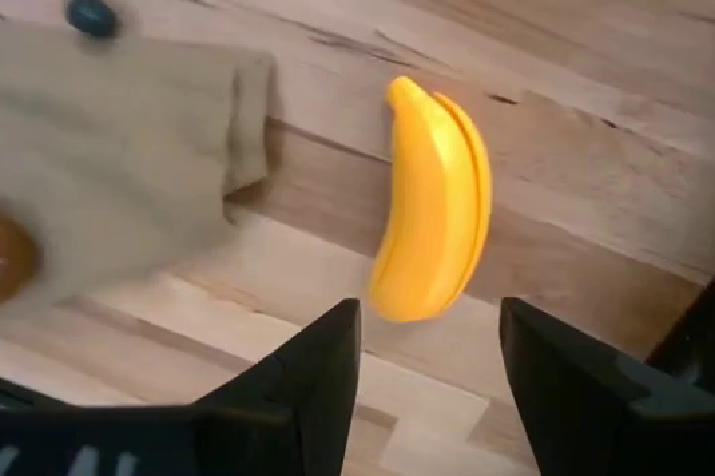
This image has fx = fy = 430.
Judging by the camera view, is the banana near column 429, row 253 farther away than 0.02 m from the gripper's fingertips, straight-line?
yes
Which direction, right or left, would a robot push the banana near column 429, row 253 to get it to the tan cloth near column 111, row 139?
left
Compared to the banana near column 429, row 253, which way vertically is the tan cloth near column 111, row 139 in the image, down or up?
up
